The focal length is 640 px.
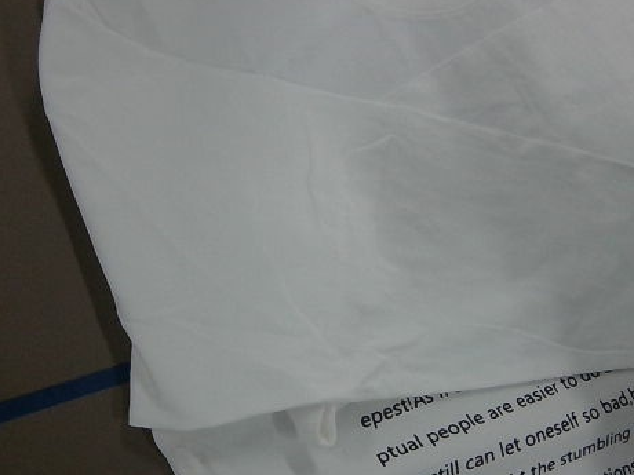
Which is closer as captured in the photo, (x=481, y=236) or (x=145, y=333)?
(x=145, y=333)

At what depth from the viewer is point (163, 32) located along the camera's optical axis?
1.275 feet

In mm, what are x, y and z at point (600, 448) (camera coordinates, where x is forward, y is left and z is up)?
(398, -178, -132)

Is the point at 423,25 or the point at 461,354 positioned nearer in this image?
the point at 461,354

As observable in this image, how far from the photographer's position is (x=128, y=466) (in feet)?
1.052

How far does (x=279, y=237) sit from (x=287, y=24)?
0.142 metres

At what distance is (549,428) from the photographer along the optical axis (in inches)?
15.41

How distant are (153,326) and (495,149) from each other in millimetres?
251

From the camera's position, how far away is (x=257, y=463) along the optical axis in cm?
33.5

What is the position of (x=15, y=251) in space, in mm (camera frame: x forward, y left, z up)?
(333, 157, -7)

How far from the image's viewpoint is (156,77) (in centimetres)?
37.9

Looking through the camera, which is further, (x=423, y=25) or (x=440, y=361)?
(x=423, y=25)

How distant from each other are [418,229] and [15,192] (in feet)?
0.761

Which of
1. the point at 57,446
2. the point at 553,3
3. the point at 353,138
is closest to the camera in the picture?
the point at 57,446

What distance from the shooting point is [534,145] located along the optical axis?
0.445 metres

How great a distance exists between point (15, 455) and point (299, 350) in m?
0.152

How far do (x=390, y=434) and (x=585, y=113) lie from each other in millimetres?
271

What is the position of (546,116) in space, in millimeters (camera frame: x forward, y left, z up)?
(455, -160, 84)

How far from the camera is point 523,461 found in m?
0.381

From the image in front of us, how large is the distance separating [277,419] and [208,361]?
0.162 feet

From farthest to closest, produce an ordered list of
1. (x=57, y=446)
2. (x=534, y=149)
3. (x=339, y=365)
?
1. (x=534, y=149)
2. (x=339, y=365)
3. (x=57, y=446)

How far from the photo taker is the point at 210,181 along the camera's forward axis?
371mm

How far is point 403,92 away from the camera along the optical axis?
0.426m
